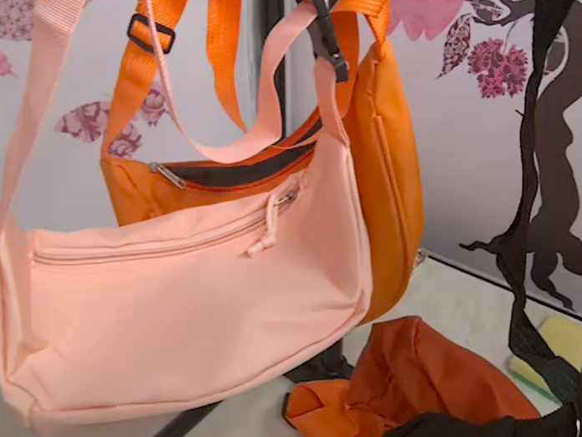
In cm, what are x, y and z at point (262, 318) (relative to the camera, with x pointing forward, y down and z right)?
(37.4, 5.9, -1.6)

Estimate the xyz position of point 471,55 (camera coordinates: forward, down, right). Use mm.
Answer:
(778, -222, 263)

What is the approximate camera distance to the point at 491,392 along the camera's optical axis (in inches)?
18.81

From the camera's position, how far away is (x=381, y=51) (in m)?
0.402

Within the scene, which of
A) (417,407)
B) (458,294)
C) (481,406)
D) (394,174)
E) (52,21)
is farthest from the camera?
(458,294)

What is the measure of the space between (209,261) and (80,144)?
0.446m

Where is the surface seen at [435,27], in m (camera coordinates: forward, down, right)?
(0.797, -0.265, 0.216)

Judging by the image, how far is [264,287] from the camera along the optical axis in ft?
1.327

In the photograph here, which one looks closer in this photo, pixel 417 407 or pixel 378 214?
pixel 378 214

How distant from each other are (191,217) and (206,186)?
0.031 meters

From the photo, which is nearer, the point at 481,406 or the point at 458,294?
the point at 481,406

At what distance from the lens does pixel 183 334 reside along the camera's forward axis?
36.9cm

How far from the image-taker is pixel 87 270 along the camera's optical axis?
39.3cm

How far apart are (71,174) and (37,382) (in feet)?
1.665

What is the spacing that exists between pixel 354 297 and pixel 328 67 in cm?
15.3

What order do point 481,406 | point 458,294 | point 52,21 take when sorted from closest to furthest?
point 52,21, point 481,406, point 458,294

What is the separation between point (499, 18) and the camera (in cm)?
73.2

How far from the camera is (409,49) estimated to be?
83.7cm

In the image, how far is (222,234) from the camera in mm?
440

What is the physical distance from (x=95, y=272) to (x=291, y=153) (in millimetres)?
165

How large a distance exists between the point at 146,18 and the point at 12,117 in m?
0.391

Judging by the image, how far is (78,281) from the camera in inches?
15.23

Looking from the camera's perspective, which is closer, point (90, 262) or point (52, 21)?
point (52, 21)
